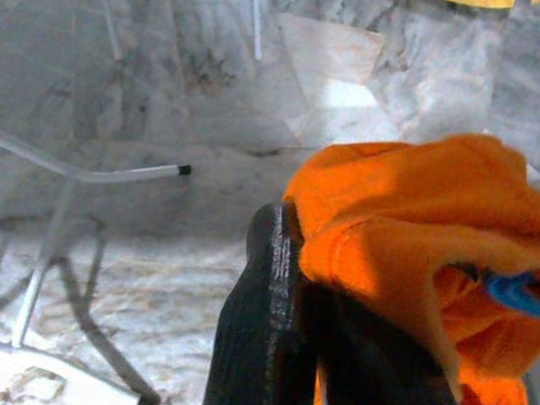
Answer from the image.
* **point-to-point distance the orange cloth at <416, 263>–the surface at <391, 180>:** 2.4cm
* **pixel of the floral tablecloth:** Not in this picture
* **measured depth of the surface at <18, 229>:** 84.0cm
* **the surface at <539, 19> ↔ the surface at <476, 184> distance:** 127.6cm
